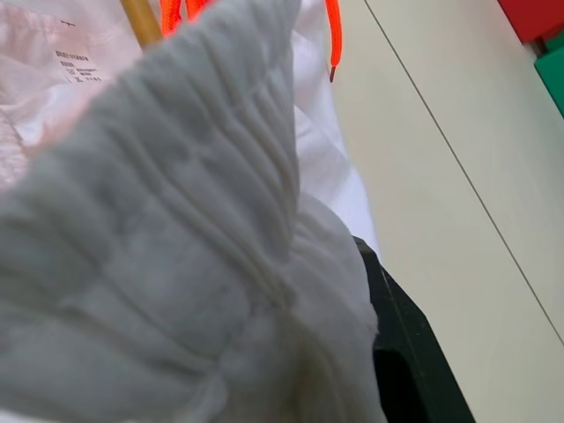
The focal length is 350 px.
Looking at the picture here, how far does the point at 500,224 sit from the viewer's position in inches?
10.53

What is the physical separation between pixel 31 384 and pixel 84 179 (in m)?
0.045

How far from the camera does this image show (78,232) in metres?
0.081

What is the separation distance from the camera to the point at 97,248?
0.267ft

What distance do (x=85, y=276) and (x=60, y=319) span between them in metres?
0.010

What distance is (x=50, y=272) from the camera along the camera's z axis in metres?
0.076

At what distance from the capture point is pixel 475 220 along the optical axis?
25.2cm

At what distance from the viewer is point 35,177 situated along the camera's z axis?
0.083 meters

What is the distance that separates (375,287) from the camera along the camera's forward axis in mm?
67

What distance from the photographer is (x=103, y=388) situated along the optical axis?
0.223ft

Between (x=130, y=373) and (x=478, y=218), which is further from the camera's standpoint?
(x=478, y=218)

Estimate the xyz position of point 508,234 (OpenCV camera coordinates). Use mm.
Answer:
(179, 18, 269)

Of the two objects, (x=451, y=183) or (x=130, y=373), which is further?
(x=451, y=183)

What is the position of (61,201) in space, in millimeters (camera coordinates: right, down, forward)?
(-51, -2, 81)

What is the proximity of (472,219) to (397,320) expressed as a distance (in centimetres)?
22.1

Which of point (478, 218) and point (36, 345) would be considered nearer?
point (36, 345)

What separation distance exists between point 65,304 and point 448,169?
0.814 ft

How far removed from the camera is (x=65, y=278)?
7.7 cm

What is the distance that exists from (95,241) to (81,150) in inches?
0.93

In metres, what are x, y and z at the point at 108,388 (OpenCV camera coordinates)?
(-0.034, 0.035, 0.068)
